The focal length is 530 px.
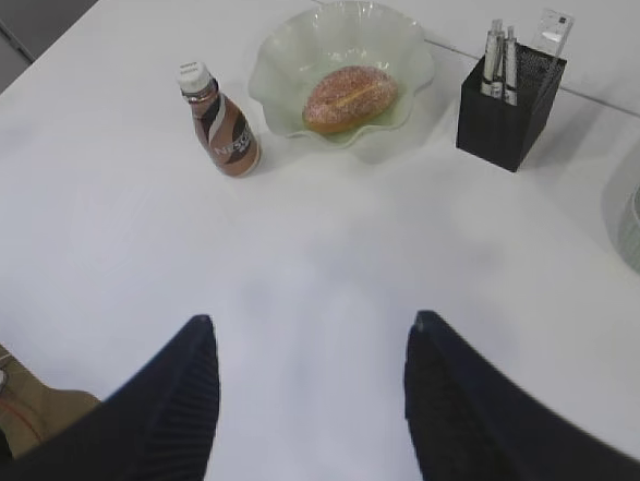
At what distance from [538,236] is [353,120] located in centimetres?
23.5

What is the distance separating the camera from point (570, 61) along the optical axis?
633 mm

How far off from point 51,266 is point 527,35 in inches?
25.51

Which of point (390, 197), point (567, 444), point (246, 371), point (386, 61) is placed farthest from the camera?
point (386, 61)

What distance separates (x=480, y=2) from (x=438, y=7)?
5.3 cm

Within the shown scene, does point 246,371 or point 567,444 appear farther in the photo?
point 246,371

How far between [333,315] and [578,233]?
0.259 m

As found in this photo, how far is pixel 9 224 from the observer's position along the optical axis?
69.2 centimetres

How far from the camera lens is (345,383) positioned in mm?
523

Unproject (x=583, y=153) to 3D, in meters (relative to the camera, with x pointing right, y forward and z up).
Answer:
(0.283, 0.579, 0.094)

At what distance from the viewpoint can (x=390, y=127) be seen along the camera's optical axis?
58.1 centimetres

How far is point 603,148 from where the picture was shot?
57.6 centimetres

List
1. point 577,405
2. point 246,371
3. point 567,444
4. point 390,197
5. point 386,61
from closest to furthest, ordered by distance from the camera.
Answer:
point 567,444
point 577,405
point 246,371
point 390,197
point 386,61

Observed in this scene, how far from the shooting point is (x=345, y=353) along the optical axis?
1.754ft

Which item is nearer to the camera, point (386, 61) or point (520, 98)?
point (520, 98)

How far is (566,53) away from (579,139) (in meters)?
0.124

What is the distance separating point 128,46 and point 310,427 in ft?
2.013

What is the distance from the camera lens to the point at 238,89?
0.714 meters

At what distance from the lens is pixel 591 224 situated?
0.545 m

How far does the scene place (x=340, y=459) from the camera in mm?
496

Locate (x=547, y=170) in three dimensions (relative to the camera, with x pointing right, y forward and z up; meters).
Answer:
(0.245, 0.578, 0.075)

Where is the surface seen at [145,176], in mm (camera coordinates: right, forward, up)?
(-223, 680, 82)

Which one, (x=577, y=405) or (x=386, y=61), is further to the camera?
(x=386, y=61)
